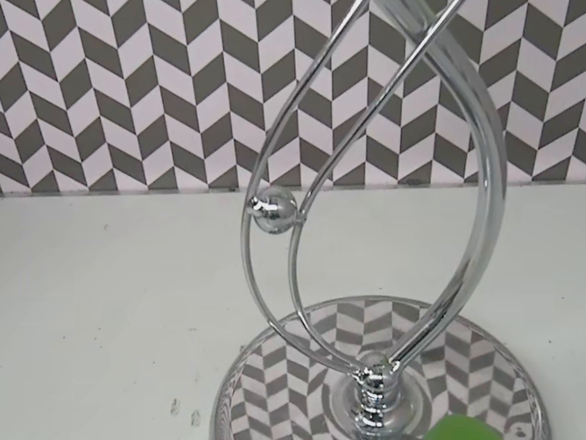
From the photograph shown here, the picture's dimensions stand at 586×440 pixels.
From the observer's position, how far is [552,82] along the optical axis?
41.6 centimetres

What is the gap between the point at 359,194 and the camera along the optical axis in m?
0.419

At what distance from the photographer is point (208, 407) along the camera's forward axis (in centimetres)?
27.4

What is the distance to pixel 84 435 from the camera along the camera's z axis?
260 mm

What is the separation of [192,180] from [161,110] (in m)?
0.055

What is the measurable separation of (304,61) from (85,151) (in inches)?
6.73

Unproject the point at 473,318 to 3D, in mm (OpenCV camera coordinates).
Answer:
(95, 51, 324)

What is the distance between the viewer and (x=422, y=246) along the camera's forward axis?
1.223 ft

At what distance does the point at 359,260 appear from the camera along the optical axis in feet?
1.194

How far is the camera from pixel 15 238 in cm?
37.9

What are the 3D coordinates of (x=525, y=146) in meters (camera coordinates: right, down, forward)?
(0.157, -0.044, 0.433)

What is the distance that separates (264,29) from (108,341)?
0.212 m

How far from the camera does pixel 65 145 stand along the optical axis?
429 mm

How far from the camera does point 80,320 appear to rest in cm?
31.8

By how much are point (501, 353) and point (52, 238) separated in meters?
0.278

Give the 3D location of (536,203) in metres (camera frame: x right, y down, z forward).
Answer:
(0.154, -0.007, 0.401)
